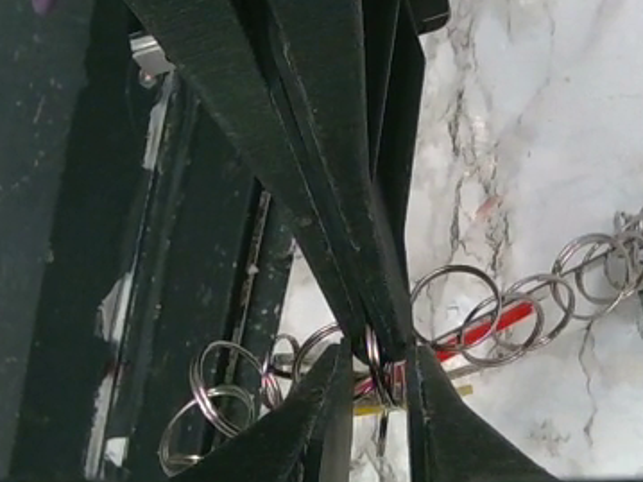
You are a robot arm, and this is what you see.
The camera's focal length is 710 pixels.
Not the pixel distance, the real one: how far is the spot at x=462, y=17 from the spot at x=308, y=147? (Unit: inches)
8.8 inches

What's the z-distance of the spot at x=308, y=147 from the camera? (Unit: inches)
5.2 inches

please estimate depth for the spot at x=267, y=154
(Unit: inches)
5.2 inches

